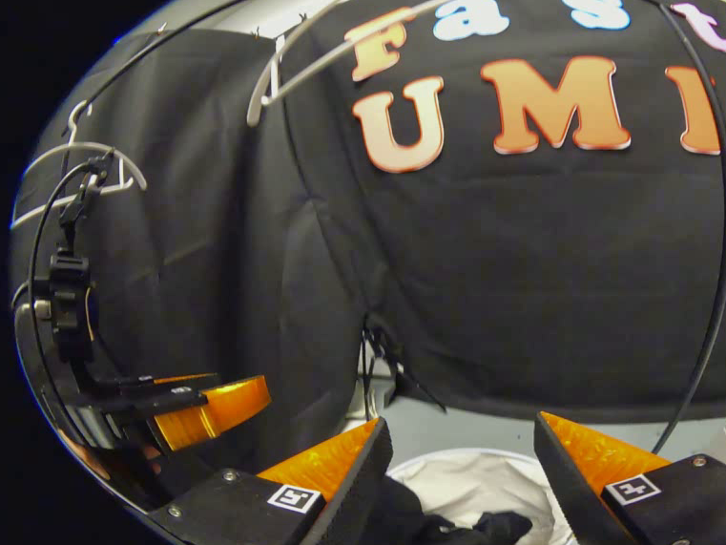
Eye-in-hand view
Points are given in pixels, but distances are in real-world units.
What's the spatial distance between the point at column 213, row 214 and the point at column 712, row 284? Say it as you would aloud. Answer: One hundred fifty-five centimetres.
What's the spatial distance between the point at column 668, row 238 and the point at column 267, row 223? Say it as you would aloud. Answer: One hundred twenty-six centimetres.
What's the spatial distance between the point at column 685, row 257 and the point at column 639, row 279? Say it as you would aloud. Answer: Sixteen centimetres.
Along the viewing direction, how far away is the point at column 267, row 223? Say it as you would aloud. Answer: One hundred six centimetres.
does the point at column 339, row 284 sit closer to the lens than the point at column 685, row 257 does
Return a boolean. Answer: False
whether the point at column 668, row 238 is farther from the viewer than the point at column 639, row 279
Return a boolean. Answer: False
